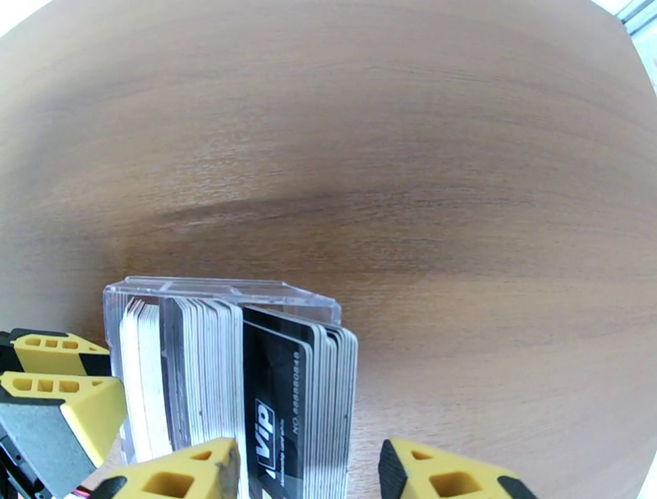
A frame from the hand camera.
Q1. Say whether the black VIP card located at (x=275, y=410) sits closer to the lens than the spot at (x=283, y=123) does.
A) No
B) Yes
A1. B

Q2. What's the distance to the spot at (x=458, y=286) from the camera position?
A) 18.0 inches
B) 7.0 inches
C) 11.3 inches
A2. B

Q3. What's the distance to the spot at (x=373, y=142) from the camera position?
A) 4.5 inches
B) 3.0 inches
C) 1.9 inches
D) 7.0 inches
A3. D

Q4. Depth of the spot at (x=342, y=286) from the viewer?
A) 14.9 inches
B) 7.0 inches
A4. B

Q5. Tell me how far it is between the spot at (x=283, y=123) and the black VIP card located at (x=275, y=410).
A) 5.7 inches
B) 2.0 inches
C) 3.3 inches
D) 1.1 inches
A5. A

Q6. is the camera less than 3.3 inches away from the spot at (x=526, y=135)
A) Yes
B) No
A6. B

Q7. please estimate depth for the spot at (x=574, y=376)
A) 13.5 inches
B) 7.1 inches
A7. B

